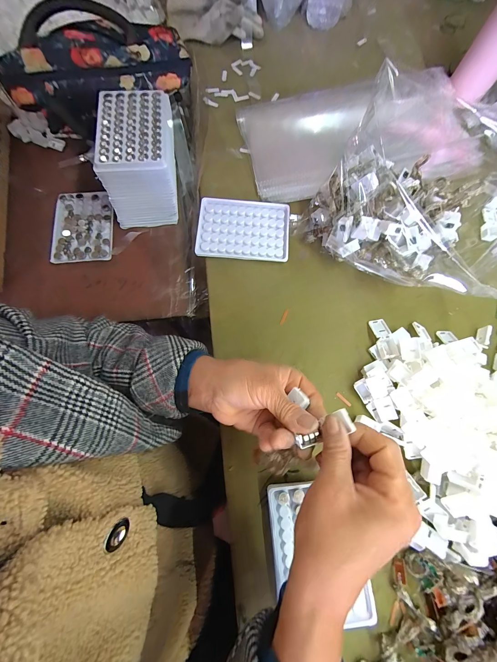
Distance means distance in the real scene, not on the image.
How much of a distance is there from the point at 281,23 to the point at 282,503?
81.1cm

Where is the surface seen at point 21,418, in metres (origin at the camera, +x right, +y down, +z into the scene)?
(-0.151, 0.058, 0.174)

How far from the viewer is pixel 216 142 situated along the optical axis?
1.355ft

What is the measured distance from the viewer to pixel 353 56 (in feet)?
1.595

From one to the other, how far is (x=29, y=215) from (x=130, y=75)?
267mm

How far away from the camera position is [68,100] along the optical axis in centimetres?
36.0

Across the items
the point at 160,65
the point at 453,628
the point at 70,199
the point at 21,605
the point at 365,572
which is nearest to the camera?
the point at 21,605

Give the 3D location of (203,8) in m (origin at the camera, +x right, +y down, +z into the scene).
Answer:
(-0.081, -0.577, 0.468)

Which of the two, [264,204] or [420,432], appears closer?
[420,432]

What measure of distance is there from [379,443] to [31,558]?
23.1 centimetres

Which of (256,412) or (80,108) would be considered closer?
(256,412)

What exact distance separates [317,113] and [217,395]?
1.550ft

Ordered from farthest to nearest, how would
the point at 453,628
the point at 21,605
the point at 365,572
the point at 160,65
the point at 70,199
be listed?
the point at 70,199 → the point at 160,65 → the point at 453,628 → the point at 365,572 → the point at 21,605

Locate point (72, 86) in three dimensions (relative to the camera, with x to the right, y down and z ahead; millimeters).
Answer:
(-239, -333, 355)

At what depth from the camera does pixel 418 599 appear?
10.94 inches

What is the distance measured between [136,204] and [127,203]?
0.012 metres

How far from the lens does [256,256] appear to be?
0.369m

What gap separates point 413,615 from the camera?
0.890 ft

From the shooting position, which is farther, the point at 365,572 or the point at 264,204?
the point at 264,204

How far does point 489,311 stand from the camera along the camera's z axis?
1.183 ft

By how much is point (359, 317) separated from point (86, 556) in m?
0.362

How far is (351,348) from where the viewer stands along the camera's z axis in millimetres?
347

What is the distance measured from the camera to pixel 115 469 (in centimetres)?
25.0
